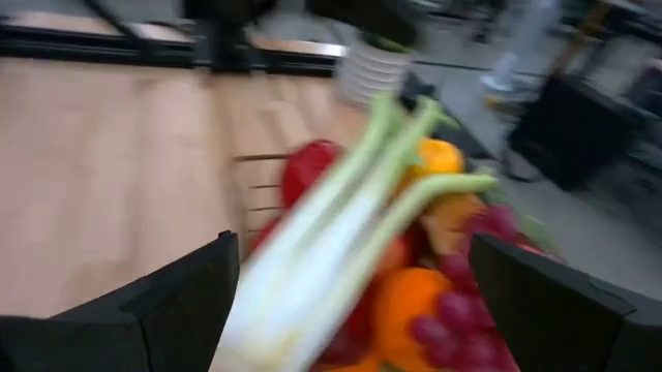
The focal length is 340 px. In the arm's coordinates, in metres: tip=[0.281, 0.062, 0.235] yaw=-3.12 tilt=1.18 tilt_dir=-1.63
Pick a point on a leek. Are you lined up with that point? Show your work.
Leek: at (331, 238)
Where the gripper would land if lowered straight down: (314, 342)
Offset right in the image ≈ 0.005 m
Offset up in the image ≈ 0.055 m
Image right, in the arm's axes = (cos(yaw), sin(yaw)) = (cos(-3.12), sin(-3.12)) = (-1.000, -0.022)
Image up, in the arm's axes = (-sin(yaw), cos(yaw)) = (0.022, -1.000)
Move = offset right * image right + offset up * image up = 0.005 * (-1.000, -0.022) + 0.055 * (0.022, -1.000) = (-0.004, -0.055) m
New position = tip + move = (0.281, 0.062) + (-0.004, -0.055) = (0.277, 0.007) m
Distance to move = sqrt((-0.004)^2 + (-0.055)^2) = 0.055 m
Lined up (within 0.02 m)? 0.055 >= 0.02, so no
